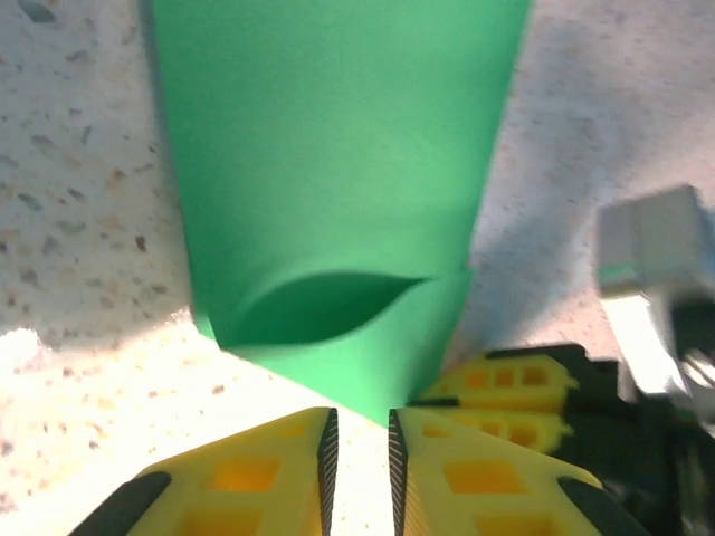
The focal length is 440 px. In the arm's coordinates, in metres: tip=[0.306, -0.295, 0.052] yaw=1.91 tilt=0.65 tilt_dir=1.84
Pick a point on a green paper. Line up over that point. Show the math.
Green paper: pixel (333, 123)
Spot straight below the gripper: (279, 335)
Offset right in the image ≈ 0.019 m
Offset up in the image ≈ 0.055 m
Image right, in the arm's axes = (cos(yaw), sin(yaw)) = (cos(1.91), sin(1.91)) = (-0.333, 0.943)
Image up, in the arm's axes = (-sin(yaw), cos(yaw)) = (-0.943, -0.333)
Move = offset right × image right + offset up × image up = 0.019 × (-0.333, 0.943) + 0.055 × (-0.943, -0.333) = (-0.058, 0.000) m
Goal = tip + move = (0.306, -0.295) + (-0.058, 0.000) = (0.248, -0.295) m
Length of the move = √((-0.058)² + 0.000²) = 0.058 m
Lined up already (within 0.02 m)? 0.058 ≥ 0.02, so no
